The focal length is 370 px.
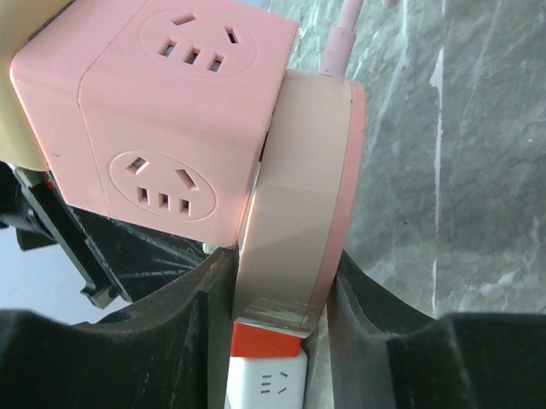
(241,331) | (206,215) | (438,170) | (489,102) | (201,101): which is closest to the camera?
(201,101)

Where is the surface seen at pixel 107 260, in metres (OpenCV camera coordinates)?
(-0.088, 0.030, 0.203)

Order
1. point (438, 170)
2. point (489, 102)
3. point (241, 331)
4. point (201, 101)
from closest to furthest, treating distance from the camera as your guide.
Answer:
point (201, 101) < point (489, 102) < point (438, 170) < point (241, 331)

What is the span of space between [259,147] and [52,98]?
5.6 centimetres

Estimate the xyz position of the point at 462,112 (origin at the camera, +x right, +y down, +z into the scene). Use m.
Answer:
(0.094, -0.045, 0.177)

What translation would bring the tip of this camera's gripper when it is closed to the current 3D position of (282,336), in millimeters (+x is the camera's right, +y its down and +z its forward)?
(4, 89, 150)

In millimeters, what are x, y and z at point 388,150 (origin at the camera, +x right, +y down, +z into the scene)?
(75, -35, 234)

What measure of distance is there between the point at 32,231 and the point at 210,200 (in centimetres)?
19.3

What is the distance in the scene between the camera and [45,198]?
0.197 m

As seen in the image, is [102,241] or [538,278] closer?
[538,278]

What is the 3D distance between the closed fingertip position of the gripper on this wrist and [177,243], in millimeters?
68

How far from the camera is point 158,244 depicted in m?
0.197

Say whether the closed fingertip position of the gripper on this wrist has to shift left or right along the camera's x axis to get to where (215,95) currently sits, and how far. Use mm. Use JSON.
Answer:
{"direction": "left", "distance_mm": 20}

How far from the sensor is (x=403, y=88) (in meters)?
0.224

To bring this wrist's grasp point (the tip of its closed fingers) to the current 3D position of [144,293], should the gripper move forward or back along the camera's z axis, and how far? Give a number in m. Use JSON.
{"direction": "forward", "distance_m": 0.064}

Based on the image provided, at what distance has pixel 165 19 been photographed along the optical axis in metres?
0.109

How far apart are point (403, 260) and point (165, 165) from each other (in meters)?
0.152

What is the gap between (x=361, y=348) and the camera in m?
0.061

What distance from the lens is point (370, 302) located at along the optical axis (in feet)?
0.275

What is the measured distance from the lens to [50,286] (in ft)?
1.981

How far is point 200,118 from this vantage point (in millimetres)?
97

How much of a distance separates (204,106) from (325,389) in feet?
0.842

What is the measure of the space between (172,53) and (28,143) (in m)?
0.055

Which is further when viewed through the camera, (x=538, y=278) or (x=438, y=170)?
(x=438, y=170)

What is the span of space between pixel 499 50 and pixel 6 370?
19.7cm

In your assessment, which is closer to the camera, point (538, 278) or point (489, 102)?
point (538, 278)

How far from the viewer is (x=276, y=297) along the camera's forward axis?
11.8 centimetres
